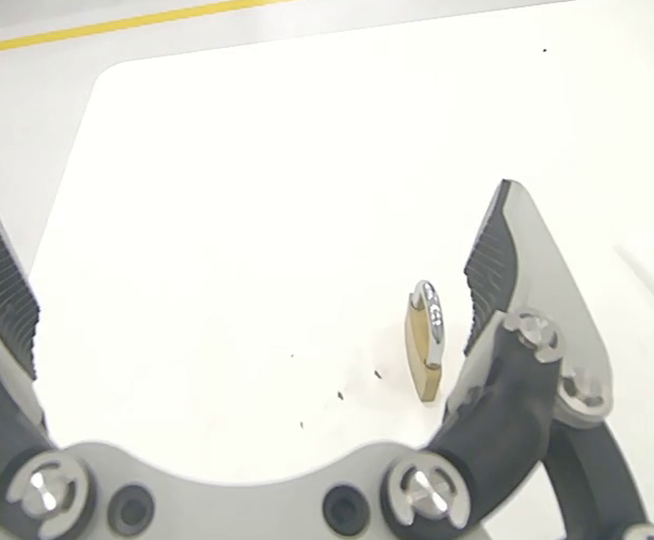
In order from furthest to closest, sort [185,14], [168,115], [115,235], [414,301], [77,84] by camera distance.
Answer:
[185,14]
[77,84]
[168,115]
[115,235]
[414,301]

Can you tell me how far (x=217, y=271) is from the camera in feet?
1.10

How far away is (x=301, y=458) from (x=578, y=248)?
0.20 m

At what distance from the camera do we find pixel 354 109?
16.06 inches

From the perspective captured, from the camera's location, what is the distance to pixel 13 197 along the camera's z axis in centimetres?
137.7

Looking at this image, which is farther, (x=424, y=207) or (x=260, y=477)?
(x=424, y=207)

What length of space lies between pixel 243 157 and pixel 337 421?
203mm

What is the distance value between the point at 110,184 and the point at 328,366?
22.0 centimetres

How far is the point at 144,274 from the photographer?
1.098 ft

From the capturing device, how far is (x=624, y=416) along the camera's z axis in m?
0.28

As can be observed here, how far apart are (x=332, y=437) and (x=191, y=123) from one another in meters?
0.27

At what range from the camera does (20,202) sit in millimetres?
1360

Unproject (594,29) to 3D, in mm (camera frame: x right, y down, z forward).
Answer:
(241, -212, 450)

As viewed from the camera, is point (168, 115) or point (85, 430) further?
point (168, 115)

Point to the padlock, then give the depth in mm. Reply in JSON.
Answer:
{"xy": [428, 341], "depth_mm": 260}

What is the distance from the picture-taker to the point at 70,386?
29.7cm

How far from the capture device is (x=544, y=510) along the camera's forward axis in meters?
0.23

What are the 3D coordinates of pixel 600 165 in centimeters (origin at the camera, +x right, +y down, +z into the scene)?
(18.6, -7.1, 36.5)
